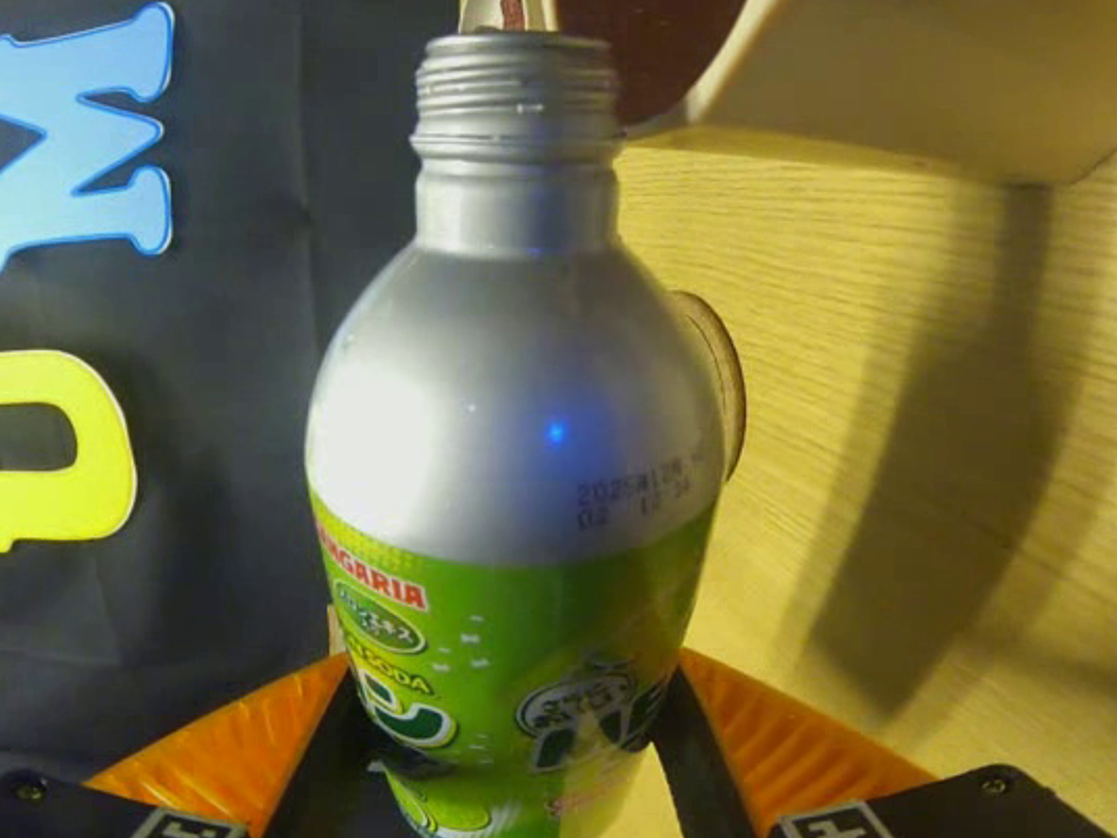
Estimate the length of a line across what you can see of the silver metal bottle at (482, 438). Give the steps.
Actual size ≈ 5.8 cm
Opposite edges: (316, 387), (716, 510)
Apparent size = sqrt((716 - 316)^2 + (510 - 387)^2) = 418 px
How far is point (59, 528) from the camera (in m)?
0.722
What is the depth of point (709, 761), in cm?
9.5
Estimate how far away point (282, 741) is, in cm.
10.2
